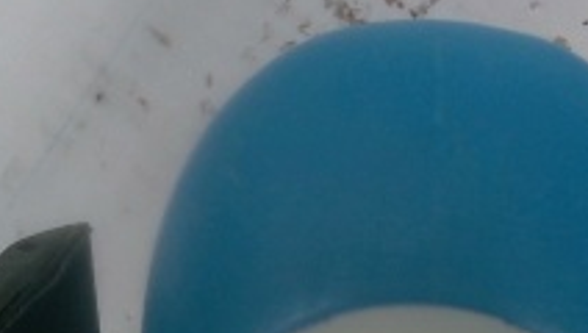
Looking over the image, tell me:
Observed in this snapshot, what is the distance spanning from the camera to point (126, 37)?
0.217 m

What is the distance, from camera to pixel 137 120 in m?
0.221

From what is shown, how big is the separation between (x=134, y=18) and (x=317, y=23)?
0.213 ft

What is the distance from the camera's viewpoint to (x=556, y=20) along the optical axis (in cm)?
19.9

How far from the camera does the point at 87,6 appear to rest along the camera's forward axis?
218 mm

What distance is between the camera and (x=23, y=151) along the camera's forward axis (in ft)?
0.749

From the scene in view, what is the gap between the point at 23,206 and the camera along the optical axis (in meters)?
0.231

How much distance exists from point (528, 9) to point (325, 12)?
0.211ft

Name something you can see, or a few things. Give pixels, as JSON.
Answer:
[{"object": "bottle", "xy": [425, 203]}]

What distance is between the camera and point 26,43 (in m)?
0.222

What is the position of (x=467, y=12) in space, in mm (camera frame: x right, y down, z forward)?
(56, -49, 202)

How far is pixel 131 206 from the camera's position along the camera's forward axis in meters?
0.226

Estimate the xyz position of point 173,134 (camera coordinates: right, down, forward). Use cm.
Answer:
(-4.4, -1.1, 22.0)
